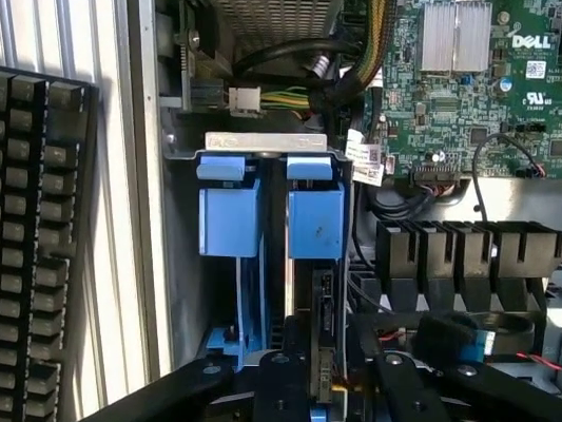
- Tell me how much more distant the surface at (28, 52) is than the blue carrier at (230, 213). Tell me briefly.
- 14.4 centimetres farther.
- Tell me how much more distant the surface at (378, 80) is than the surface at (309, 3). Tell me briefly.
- 6.8 centimetres farther.
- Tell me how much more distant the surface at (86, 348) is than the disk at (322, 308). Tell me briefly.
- 18.0 centimetres farther.
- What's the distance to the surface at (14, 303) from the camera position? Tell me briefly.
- About 30.4 centimetres from the camera.
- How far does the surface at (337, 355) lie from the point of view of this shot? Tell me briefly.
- Its depth is about 17.3 centimetres.
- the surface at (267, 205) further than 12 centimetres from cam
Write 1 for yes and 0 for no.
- 1
